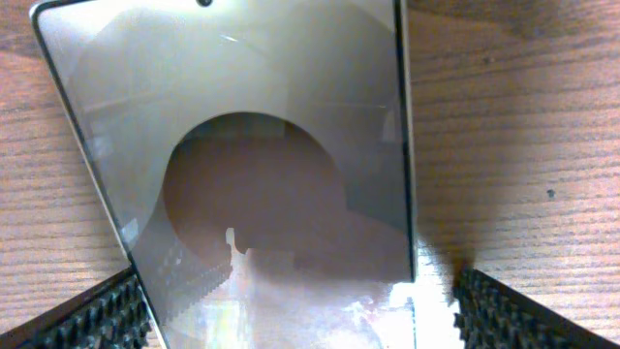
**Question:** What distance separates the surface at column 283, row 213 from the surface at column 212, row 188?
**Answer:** About 0.8 inches apart.

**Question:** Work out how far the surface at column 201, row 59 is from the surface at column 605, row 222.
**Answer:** Around 4.6 inches, point to point.

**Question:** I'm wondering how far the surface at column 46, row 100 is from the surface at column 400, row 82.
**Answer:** Looks like 3.5 inches.

